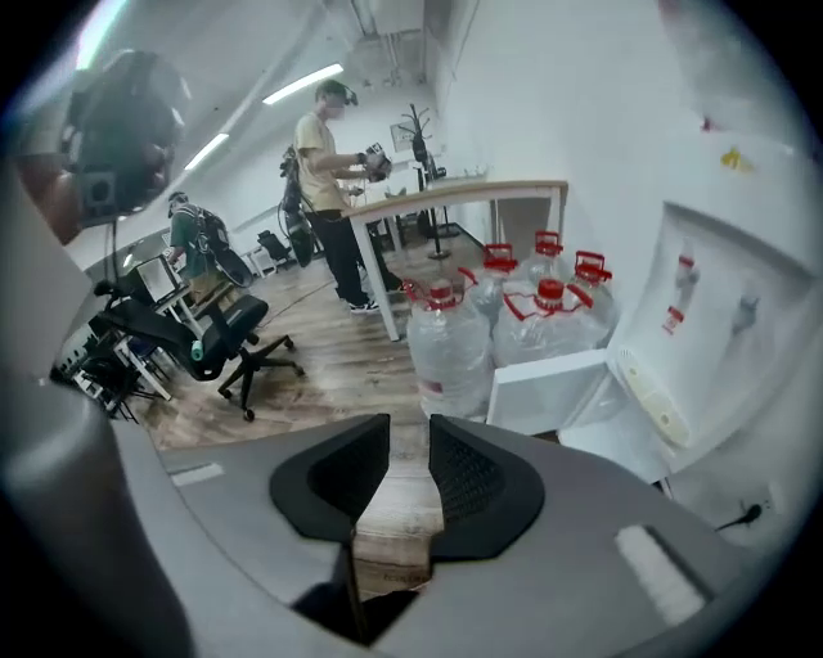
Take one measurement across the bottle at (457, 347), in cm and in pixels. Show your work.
Actual size ≈ 23.5 cm
Edge pixels: (411, 354), (490, 343)
Size in the image = √((490 − 411)² + (354 − 343)²) = 80 px
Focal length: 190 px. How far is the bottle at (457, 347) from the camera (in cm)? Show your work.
Distance from the camera = focal length × actual size ÷ size in the image = 190 × 23.5 ÷ 80 = 55.8 cm
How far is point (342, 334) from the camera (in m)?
1.376
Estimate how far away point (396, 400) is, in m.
0.852
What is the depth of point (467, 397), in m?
0.626
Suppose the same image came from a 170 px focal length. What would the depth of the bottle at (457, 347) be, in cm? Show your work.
Distance from the camera = focal length × actual size ÷ size in the image = 170 × 23.5 ÷ 80 = 49.9 cm
